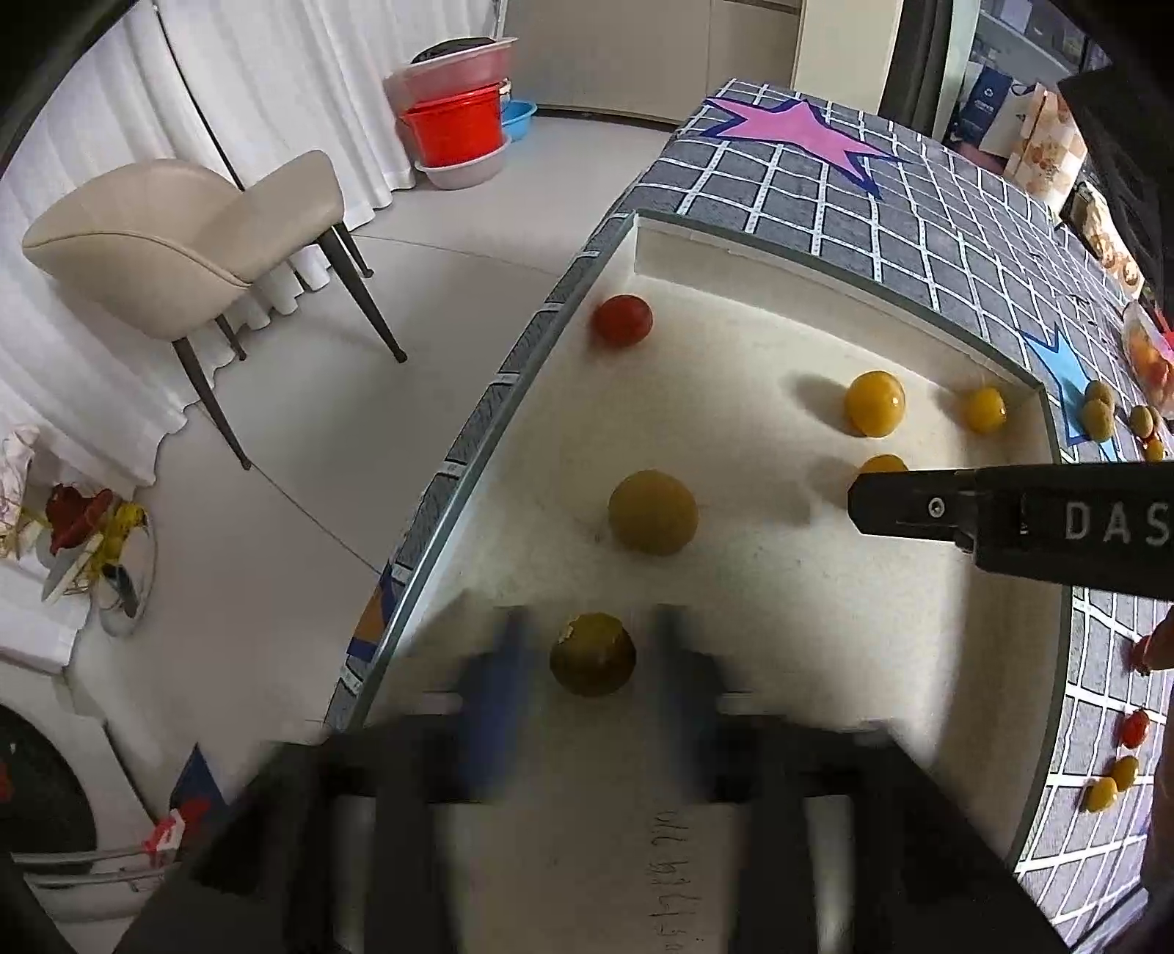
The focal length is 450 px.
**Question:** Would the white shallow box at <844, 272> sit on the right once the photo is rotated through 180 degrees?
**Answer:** no

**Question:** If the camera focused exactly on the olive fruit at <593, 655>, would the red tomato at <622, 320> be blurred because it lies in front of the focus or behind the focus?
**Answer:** behind the focus

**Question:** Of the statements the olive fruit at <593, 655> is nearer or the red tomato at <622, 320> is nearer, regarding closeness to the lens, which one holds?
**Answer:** the olive fruit is nearer

